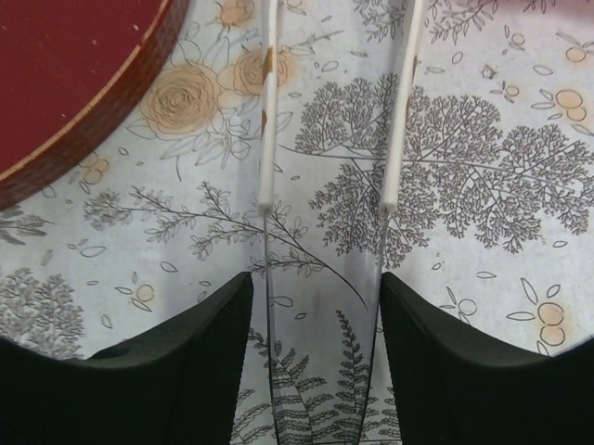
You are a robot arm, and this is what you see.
**Question:** Under 34 centimeters from my fingertips to the tray at (20, 93)?
**Answer:** Yep

